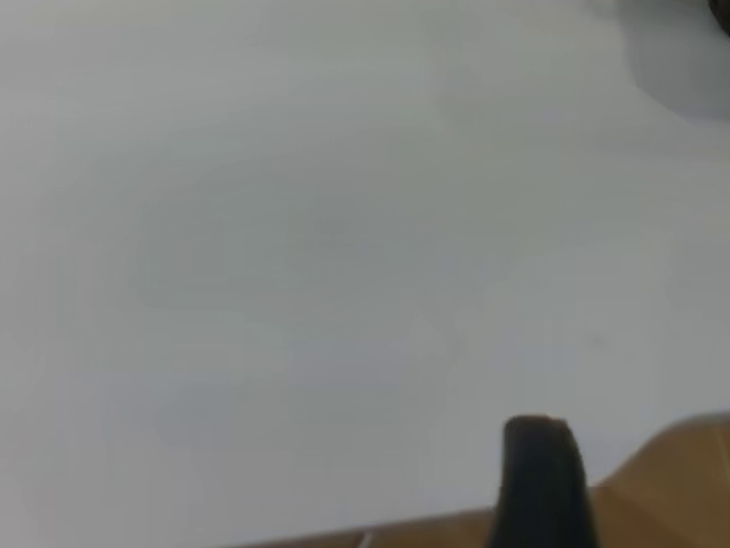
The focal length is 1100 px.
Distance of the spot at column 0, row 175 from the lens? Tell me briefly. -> I'd say 50.2 cm.
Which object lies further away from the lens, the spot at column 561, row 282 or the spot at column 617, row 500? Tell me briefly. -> The spot at column 617, row 500 is more distant.
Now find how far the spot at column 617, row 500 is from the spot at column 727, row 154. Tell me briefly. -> I'd say 91.8 cm.
